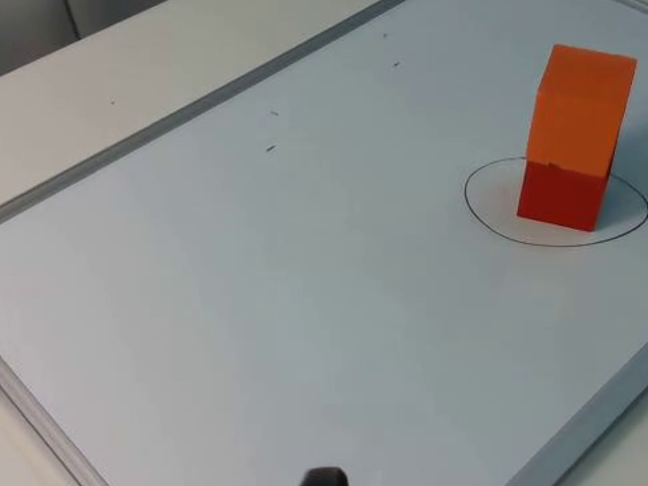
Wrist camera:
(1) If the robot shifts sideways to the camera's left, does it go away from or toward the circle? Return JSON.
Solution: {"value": "away from"}
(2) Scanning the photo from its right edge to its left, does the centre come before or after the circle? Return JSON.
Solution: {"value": "after"}
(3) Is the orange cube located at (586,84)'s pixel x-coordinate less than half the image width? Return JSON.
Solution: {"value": "no"}
